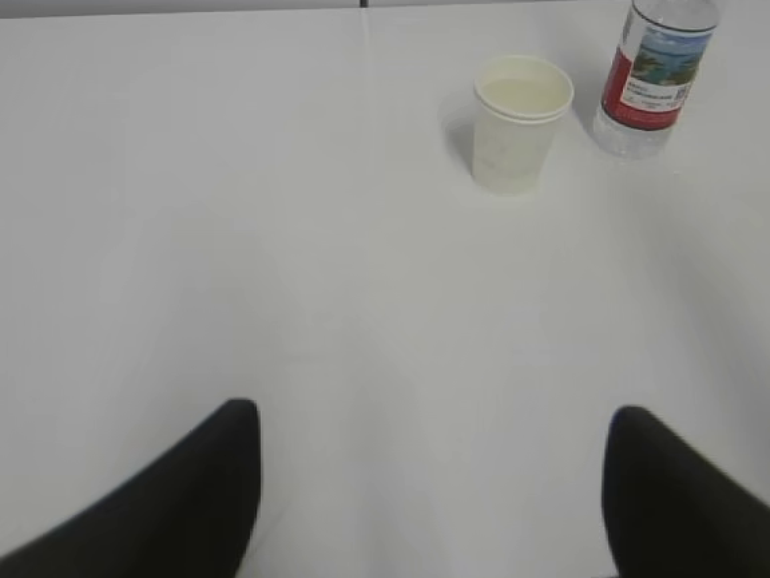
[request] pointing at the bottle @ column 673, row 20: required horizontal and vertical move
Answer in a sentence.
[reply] Shift it 16.3 cm right and 6.3 cm up.
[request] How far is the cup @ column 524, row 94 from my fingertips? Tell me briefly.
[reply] roughly 39.1 cm
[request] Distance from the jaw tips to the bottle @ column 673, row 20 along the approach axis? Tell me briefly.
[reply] Roughly 38.2 cm.
